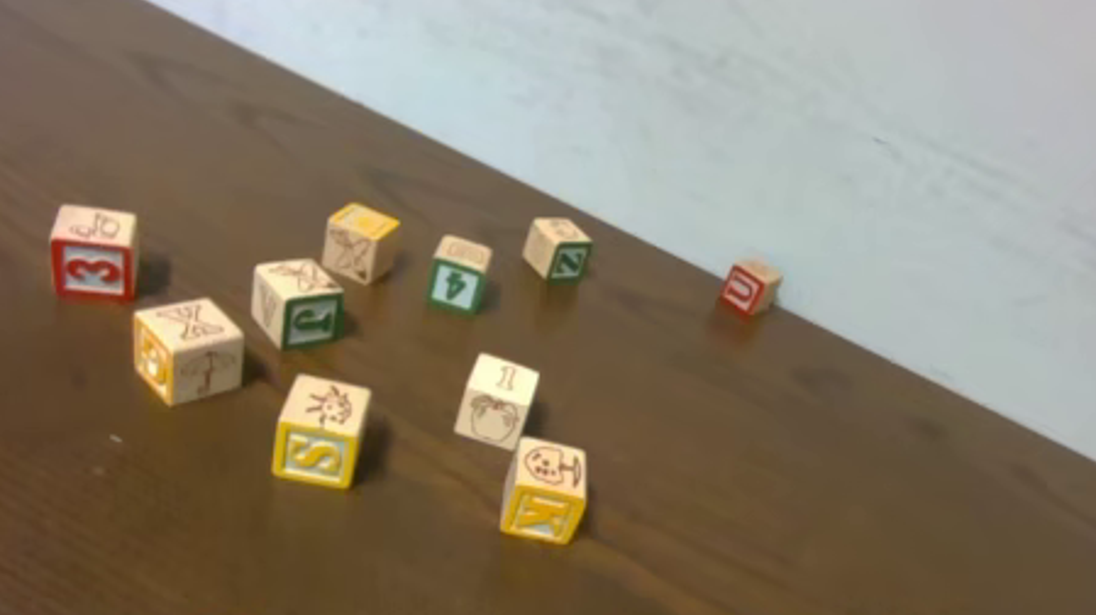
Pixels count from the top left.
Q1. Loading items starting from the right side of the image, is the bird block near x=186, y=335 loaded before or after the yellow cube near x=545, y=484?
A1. After.

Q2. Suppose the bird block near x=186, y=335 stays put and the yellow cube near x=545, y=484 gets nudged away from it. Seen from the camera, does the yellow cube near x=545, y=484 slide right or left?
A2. Right.

